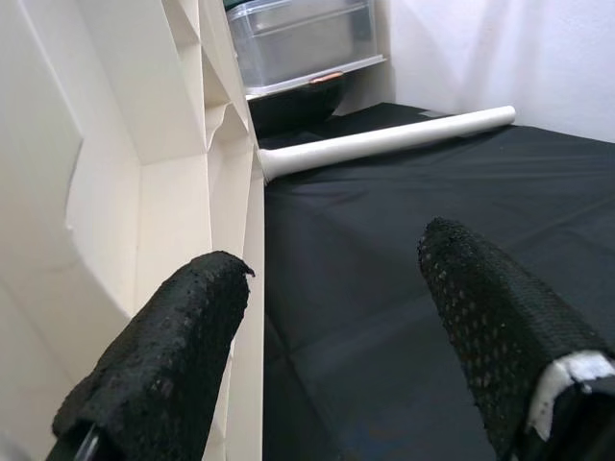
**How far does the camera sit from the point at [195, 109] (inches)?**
7.5 in

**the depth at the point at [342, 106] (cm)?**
96.1 cm

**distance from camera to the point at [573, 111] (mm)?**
514 mm

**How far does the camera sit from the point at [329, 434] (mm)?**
207 mm

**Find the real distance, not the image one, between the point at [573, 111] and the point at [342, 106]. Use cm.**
54.2 cm

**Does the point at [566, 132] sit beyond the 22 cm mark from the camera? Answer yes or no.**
yes

